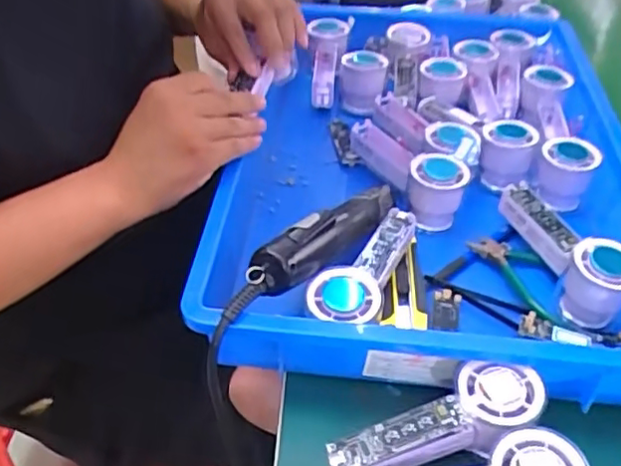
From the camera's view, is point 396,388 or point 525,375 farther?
point 396,388

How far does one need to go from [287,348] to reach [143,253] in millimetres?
236

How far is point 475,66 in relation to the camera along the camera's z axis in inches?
30.06

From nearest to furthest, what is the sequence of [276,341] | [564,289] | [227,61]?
[276,341] → [564,289] → [227,61]

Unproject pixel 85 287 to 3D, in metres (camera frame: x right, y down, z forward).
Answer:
(-0.230, 0.055, 0.634)

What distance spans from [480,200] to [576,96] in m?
0.193

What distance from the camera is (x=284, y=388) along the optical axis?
48.1cm

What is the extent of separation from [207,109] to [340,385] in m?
0.260

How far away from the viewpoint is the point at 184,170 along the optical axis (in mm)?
507

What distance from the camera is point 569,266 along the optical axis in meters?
0.517

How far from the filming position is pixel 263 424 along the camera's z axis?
0.627m

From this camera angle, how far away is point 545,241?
0.542 m

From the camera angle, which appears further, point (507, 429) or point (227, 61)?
point (227, 61)

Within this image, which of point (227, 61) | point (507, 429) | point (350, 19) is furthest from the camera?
point (350, 19)

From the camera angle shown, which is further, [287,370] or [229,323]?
[287,370]

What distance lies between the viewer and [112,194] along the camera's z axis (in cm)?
50.5

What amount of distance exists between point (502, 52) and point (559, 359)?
485 millimetres

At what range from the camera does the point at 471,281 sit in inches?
22.50

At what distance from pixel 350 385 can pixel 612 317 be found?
229 mm

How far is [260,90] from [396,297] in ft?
0.790

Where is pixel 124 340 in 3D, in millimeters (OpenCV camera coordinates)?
(-195, 113, 652)

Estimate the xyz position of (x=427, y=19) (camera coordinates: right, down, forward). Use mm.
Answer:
(160, -292, 852)

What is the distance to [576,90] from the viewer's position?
70.3cm
